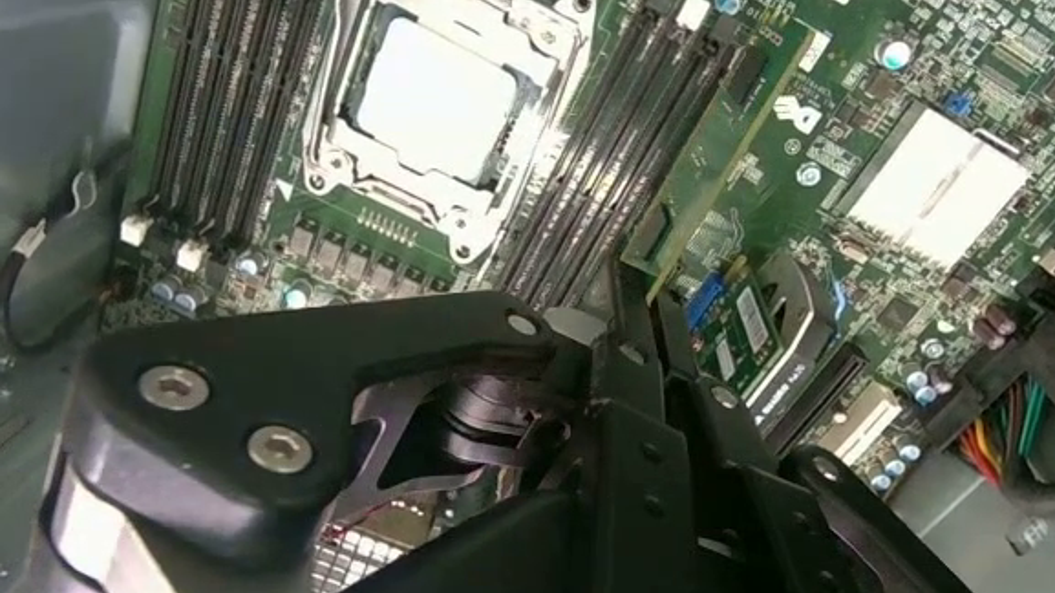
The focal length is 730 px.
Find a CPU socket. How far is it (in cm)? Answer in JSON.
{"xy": [448, 72], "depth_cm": 22.7}
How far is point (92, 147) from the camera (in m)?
0.24
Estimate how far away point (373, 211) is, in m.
0.26
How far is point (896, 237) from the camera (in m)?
0.25
